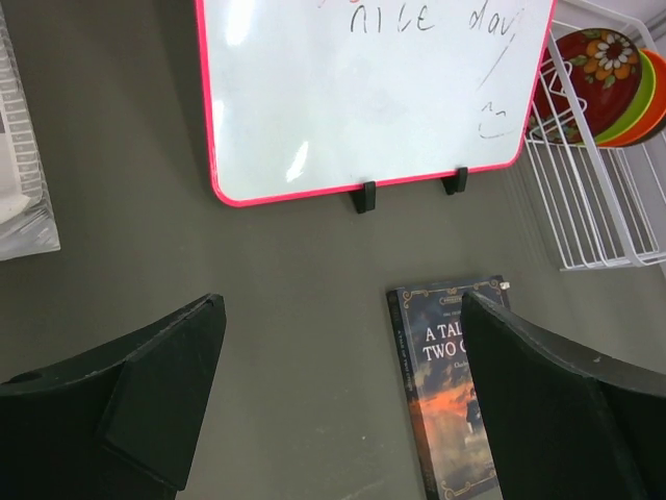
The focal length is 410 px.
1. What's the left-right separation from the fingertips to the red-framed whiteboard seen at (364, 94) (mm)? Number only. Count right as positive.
+21
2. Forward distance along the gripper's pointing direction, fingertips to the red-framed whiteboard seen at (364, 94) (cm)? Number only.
28.0
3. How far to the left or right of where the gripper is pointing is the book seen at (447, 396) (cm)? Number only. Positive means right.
+10.8
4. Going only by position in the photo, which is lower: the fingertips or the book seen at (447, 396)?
the book seen at (447, 396)
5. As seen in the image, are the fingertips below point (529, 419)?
no
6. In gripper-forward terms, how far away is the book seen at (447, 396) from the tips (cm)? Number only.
7.0
